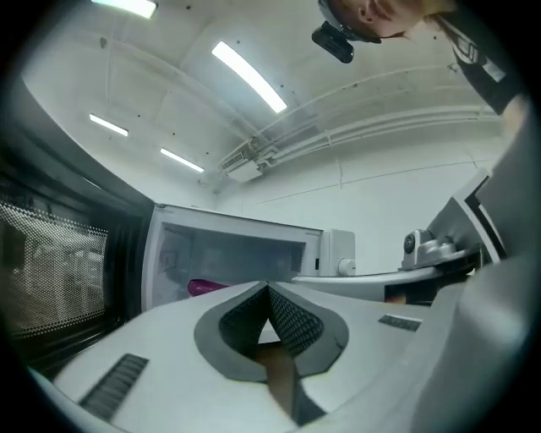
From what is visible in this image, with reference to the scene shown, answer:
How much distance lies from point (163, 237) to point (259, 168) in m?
3.145

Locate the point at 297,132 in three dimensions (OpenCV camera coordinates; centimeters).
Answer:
(54.0, -175.2, 233.0)

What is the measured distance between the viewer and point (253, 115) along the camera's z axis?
86.84 inches

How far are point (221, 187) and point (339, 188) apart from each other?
13.308 feet

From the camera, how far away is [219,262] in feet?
1.407

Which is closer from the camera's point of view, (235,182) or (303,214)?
(303,214)

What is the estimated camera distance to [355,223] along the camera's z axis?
1.715m

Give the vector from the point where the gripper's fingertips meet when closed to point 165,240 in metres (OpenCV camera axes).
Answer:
(-0.216, -0.006, 0.096)

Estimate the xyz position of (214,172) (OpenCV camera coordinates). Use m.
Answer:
(-1.816, -1.406, 3.764)

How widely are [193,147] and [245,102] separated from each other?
1975 mm

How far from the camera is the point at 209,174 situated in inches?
151.80

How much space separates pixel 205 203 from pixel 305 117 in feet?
13.445

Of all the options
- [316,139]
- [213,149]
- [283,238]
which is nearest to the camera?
[283,238]

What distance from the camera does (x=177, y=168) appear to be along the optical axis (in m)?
3.532

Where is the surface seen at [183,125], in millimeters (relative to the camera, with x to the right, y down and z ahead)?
(-2094, -2175, 2285)

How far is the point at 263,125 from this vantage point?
242.8 cm

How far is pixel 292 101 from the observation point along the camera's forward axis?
1.869 m

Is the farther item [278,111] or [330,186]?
[330,186]

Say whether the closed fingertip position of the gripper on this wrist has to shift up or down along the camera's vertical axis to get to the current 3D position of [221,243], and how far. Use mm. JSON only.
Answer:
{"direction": "down", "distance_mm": 43}

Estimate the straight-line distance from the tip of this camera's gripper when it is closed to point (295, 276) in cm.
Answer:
19.1

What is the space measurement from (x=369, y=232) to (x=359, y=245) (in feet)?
0.802

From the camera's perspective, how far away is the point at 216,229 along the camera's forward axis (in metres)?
0.208

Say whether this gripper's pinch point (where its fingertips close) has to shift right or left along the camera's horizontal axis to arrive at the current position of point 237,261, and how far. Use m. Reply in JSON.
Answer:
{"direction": "left", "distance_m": 0.130}

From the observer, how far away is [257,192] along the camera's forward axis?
3.355m

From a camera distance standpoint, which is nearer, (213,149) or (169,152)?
(169,152)

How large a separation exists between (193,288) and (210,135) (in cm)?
350.7

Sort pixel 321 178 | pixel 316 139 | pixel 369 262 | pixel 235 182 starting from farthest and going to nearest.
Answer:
pixel 235 182
pixel 321 178
pixel 316 139
pixel 369 262
